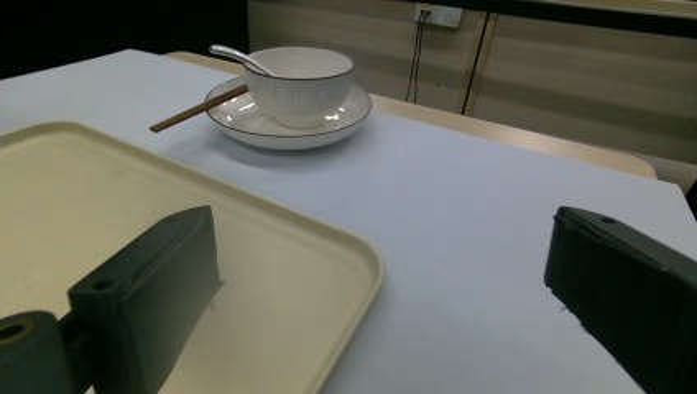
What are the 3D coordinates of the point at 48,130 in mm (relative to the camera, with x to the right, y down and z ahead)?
(-299, -66, 354)

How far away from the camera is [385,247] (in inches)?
10.40

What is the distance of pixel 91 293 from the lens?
5.8 cm

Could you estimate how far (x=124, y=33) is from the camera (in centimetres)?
106.8

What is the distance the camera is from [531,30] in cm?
140.0

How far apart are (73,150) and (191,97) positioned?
0.163m

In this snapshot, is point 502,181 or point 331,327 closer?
point 331,327

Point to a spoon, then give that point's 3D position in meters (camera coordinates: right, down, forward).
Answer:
[234,54], at (-0.114, -0.143, 0.359)

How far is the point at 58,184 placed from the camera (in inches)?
11.62

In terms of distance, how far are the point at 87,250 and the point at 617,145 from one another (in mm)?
1779

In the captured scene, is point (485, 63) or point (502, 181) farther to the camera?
point (485, 63)

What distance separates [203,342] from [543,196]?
0.302 metres

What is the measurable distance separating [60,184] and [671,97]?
5.861ft

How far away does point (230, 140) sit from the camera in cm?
38.0

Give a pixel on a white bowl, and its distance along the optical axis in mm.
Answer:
(298, 81), 327 mm

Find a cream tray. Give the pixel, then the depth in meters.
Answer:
(329,238), 0.257 meters

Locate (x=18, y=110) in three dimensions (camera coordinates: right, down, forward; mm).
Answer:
(-376, -98, 406)

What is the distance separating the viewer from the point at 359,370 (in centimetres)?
19.0

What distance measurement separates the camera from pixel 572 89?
143.3cm

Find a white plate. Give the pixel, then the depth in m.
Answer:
(349, 112), 0.407 m
